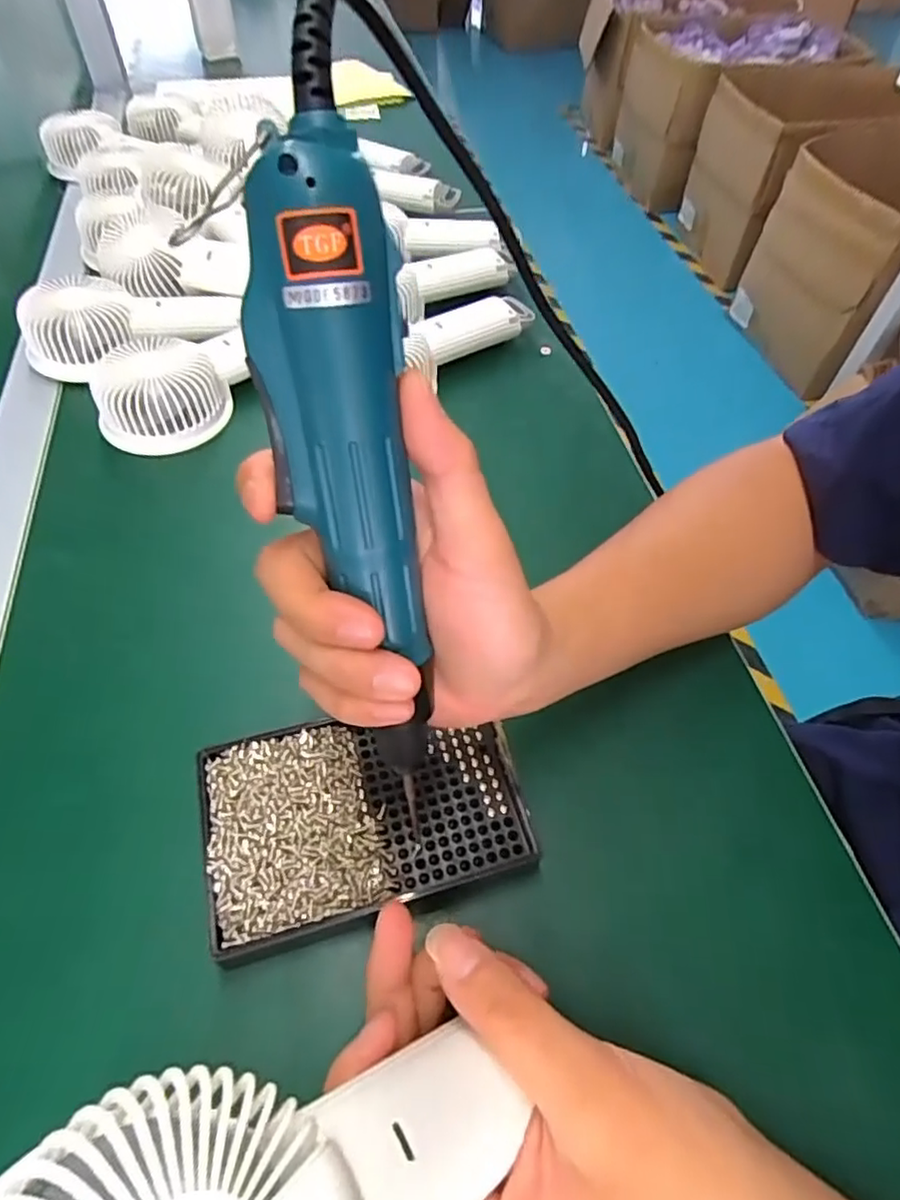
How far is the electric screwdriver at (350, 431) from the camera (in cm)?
21.5
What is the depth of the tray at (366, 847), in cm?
27.7
